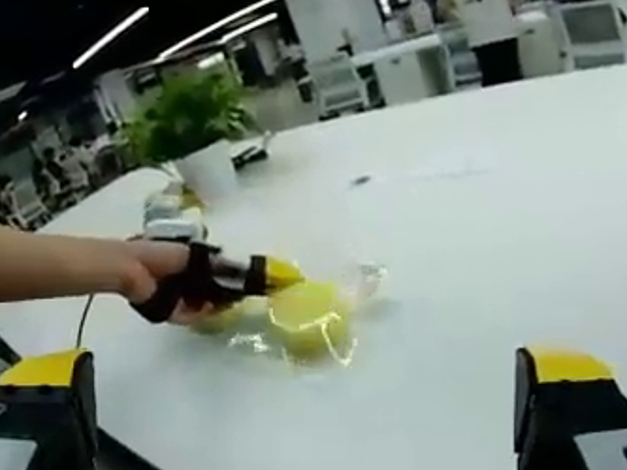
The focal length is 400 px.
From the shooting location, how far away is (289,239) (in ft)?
2.084

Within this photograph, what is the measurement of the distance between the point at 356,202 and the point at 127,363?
1.440ft

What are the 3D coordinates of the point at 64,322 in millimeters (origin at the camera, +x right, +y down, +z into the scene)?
(-452, 177, 620)

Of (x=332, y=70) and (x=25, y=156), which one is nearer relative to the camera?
(x=332, y=70)

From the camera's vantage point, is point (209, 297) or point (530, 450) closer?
point (530, 450)

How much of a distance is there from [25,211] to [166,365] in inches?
210.94

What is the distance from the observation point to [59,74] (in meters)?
4.582

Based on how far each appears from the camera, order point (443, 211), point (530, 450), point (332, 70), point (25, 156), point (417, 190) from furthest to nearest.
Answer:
point (25, 156) > point (332, 70) > point (417, 190) > point (443, 211) > point (530, 450)

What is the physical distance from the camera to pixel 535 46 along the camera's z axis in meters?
2.396

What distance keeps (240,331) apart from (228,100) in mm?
669

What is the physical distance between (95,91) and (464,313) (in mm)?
6100

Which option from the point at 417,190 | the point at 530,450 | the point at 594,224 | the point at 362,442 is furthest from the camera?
the point at 417,190

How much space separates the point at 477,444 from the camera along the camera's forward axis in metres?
0.234

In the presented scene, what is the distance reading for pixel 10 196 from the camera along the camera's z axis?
4.200m

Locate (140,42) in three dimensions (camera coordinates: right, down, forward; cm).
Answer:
(-252.5, -273.4, 487.4)

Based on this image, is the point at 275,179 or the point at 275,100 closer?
the point at 275,179

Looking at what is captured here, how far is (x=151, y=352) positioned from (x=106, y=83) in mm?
5655

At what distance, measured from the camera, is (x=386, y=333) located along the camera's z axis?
373 millimetres

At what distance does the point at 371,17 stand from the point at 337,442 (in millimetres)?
5906

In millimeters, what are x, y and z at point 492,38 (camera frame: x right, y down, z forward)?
(1232, -1291, 2258)

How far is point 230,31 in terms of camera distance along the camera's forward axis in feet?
16.553

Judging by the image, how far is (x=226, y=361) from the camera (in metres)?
0.414

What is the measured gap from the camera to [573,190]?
0.443 m
